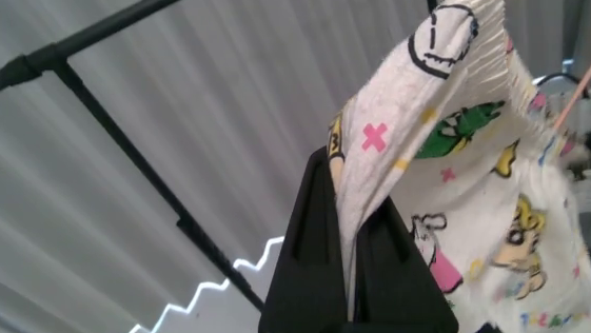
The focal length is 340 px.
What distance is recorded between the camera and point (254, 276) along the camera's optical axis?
1522 millimetres

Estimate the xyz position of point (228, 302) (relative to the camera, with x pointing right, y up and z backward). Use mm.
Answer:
(-284, -579, -1469)

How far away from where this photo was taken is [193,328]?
1442mm

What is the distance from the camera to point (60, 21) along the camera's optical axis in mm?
1004

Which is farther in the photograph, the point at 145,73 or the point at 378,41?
the point at 378,41

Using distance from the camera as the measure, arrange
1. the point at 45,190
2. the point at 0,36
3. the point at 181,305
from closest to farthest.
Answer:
1. the point at 0,36
2. the point at 45,190
3. the point at 181,305

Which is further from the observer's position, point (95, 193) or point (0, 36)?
point (95, 193)

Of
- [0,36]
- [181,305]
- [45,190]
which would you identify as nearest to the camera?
[0,36]

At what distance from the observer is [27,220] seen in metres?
1.194

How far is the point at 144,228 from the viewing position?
4.448 feet

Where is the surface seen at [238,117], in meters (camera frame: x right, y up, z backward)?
(-0.211, 0.183, -1.301)

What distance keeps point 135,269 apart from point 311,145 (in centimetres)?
87.6

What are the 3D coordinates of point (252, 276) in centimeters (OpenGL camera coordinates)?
(-18.8, -48.6, -152.6)

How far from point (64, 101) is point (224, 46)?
1.733 ft

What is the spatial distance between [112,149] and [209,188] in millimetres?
370

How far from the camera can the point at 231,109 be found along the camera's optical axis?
4.201 feet

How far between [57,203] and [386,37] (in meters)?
1.349

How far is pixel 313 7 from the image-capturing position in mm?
1215

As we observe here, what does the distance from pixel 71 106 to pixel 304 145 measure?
0.827 metres

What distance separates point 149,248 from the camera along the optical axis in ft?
4.577

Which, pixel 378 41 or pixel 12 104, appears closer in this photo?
pixel 12 104

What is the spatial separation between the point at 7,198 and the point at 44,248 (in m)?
0.218

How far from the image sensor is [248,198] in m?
1.469
